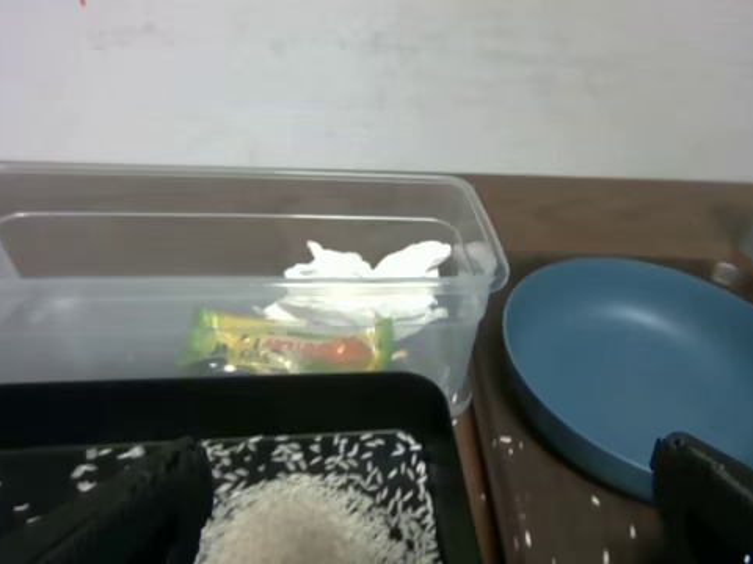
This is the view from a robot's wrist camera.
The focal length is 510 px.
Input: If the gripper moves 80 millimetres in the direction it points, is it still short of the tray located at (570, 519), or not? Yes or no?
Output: yes
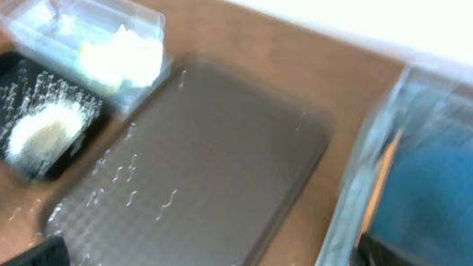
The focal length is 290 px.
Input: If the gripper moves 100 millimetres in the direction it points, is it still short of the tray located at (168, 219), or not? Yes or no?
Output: yes
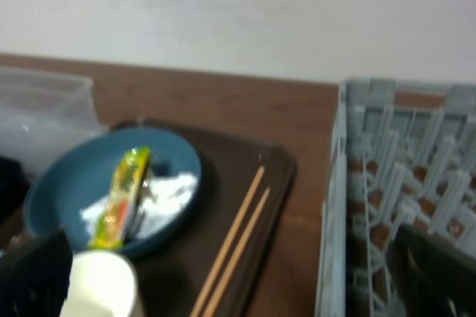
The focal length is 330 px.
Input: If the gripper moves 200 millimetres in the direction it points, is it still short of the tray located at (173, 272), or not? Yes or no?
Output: no
